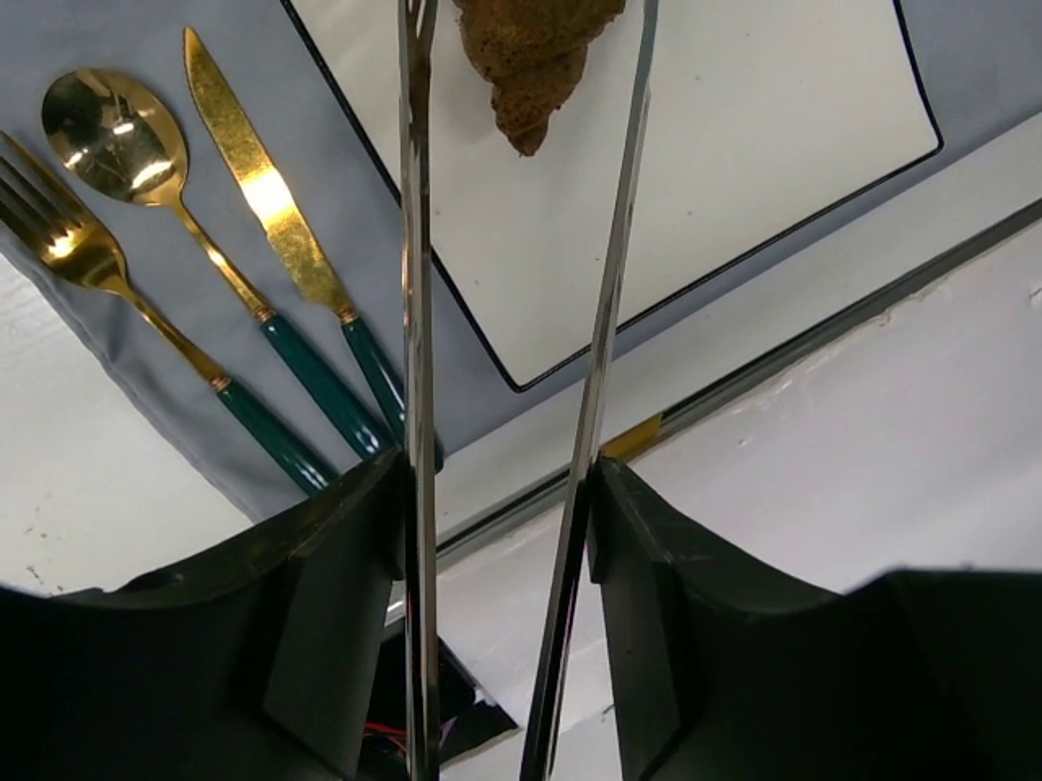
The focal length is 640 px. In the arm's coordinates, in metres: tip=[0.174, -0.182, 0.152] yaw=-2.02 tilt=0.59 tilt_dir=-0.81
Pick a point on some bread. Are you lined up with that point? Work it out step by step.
Bread: at (526, 47)
Spot straight below the gripper: (436, 332)
Error right in the image ≈ 0.027 m
Error up in the image ≈ 0.103 m
Image right, in the arm's axes = (cos(yaw), sin(yaw)) = (cos(-2.02), sin(-2.02)) = (-0.434, -0.901)
Image up, in the arm's axes = (-sin(yaw), cos(yaw)) = (0.901, -0.434)
Move = error right × image right + error up × image up = 0.027 × (-0.434, -0.901) + 0.103 × (0.901, -0.434) = (0.081, -0.069) m
Target = tip + move = (0.174, -0.182) + (0.081, -0.069) = (0.255, -0.251) m
Distance to move = √(0.081² + (-0.069)²) = 0.106 m
Lined up (within 0.02 m)? 0.106 ≥ 0.02, so no
